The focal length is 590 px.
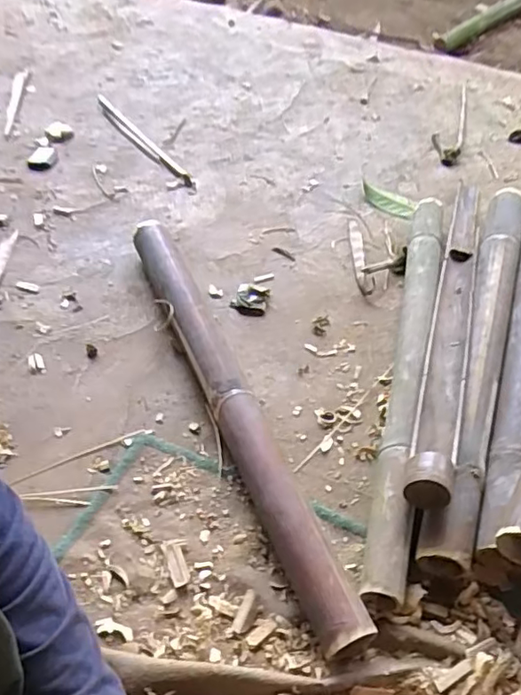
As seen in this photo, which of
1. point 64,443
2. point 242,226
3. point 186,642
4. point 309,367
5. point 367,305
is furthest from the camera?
point 242,226

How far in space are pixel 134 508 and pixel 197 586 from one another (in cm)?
11.7

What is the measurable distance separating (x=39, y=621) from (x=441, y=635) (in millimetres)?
395

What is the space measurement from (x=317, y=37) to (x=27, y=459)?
3.776 ft

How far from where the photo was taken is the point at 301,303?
860 millimetres

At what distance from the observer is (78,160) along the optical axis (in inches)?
42.57

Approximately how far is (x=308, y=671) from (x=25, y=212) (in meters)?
0.82

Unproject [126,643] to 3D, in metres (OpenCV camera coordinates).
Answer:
(-0.130, 0.286, 0.525)

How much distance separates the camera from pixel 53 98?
1213mm

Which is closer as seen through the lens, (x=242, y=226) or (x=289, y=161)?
(x=242, y=226)

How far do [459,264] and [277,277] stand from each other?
0.26m

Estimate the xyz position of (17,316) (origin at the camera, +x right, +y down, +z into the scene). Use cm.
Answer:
(-34.0, -3.7, 83.2)

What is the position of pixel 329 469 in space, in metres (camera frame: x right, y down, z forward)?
(0.081, 0.145, 0.672)

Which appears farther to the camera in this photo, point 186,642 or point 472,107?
point 472,107

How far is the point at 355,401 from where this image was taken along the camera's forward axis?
0.74 metres

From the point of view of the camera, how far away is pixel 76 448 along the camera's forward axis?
685 mm

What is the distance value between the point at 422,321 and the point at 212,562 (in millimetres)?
404

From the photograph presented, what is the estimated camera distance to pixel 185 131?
115.4 centimetres

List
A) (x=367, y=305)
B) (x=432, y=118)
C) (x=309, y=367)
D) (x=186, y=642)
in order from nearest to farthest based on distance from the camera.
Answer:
(x=186, y=642) < (x=309, y=367) < (x=367, y=305) < (x=432, y=118)

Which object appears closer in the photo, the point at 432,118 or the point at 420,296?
the point at 420,296

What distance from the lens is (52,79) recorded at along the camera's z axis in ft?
4.08

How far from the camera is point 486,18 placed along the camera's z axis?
6.205 feet

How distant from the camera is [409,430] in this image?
651 millimetres
